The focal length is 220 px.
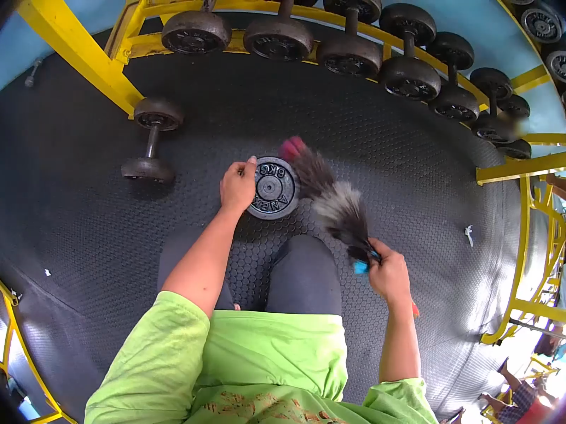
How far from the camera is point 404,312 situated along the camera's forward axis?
0.305 m

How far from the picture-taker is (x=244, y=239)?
631 millimetres

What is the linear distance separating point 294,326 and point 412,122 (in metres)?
0.846

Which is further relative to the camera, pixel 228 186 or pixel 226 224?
pixel 228 186

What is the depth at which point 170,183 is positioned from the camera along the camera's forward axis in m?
0.599

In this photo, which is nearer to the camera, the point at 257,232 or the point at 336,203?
the point at 336,203

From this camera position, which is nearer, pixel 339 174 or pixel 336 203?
pixel 336 203

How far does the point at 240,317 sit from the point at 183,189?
439 mm

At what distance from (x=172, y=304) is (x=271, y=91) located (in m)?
0.655

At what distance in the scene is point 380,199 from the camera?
69.5cm

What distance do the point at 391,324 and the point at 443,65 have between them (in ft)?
2.387

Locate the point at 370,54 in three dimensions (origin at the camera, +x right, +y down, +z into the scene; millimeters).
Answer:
(172, -312, 323)

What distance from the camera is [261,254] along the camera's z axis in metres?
0.638

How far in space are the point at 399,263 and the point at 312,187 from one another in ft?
0.723

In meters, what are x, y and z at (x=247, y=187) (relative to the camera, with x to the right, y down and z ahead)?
(-0.068, -0.048, 0.414)

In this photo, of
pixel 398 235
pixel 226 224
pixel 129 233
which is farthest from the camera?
pixel 398 235

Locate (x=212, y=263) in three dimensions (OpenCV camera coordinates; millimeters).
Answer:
(-108, 78, 314)

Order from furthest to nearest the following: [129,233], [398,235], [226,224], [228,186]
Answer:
[398,235] → [129,233] → [228,186] → [226,224]

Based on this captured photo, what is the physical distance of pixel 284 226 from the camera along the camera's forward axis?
647mm

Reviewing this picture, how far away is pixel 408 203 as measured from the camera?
28.09 inches

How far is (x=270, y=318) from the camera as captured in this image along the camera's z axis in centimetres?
35.7

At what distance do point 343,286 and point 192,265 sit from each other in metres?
0.532

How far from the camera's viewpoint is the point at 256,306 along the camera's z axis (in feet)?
2.066
